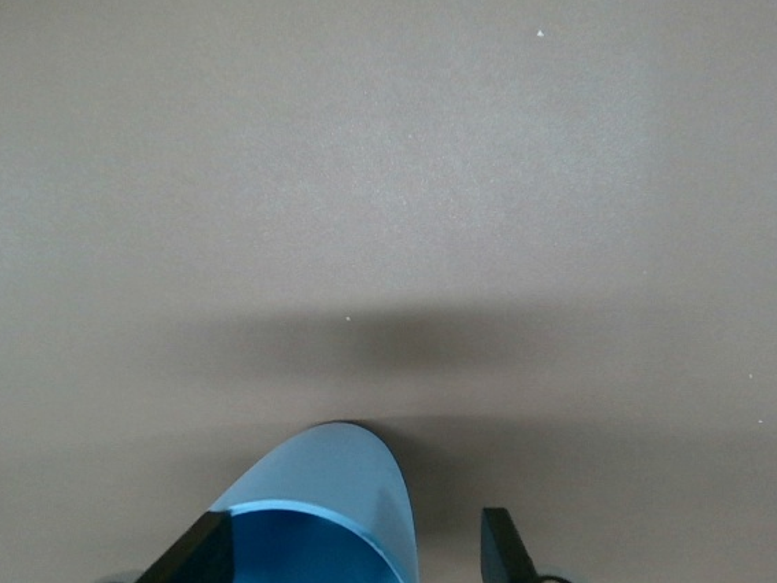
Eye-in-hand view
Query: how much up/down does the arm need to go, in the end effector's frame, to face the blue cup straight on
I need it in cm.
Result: Jog 4.0 centimeters down.
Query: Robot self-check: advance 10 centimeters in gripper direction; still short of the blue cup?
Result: no
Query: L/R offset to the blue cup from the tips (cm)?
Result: Should be 1.7 centimeters left.
